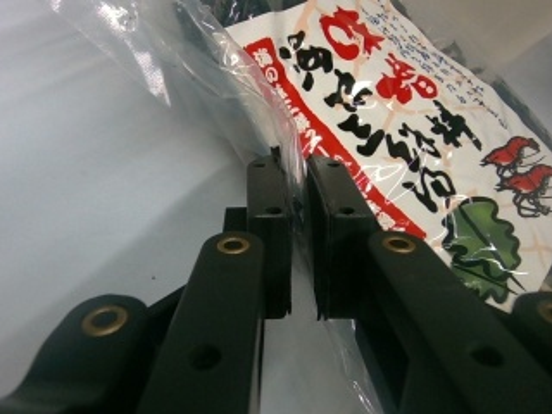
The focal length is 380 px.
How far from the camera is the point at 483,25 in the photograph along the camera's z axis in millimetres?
187

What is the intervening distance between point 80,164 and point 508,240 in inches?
4.74

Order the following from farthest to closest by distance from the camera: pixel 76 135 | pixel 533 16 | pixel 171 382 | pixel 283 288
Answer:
pixel 533 16 > pixel 76 135 > pixel 283 288 > pixel 171 382

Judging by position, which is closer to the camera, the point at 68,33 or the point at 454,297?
the point at 454,297

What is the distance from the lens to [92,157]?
10.2 centimetres

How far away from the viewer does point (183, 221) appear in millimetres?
106

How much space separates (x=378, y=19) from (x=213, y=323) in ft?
0.439

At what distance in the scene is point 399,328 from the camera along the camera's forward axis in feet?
0.194

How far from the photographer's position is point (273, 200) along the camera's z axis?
3.09 inches

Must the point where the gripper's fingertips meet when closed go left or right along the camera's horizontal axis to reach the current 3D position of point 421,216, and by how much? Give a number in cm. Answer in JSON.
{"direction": "right", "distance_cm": 3.7}

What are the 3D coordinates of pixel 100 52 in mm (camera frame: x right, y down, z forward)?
(-53, -47, 112)

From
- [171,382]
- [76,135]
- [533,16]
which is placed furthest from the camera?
[533,16]

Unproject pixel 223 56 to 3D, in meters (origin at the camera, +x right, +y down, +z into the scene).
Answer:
(-0.015, -0.042, 0.103)

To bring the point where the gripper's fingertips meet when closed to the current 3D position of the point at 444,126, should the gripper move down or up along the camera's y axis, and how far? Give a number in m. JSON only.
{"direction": "up", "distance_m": 0.021}

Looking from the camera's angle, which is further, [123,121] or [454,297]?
[123,121]

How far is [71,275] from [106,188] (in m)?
0.024

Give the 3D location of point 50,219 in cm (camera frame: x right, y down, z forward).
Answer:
(-5.6, 0.3, 9.1)

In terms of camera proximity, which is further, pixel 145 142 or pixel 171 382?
pixel 145 142

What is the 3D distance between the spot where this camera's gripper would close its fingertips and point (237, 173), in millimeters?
19

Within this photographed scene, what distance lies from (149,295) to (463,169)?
9.6 cm

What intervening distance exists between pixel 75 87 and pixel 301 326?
0.095 metres

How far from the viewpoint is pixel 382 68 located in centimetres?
12.5

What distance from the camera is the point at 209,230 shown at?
0.107m

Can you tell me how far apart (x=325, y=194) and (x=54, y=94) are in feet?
0.273

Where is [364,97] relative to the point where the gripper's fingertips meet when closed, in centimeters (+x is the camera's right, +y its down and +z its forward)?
(2.4, -2.9, 0.7)

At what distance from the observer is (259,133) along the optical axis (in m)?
0.100

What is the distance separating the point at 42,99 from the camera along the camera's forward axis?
10.3 centimetres
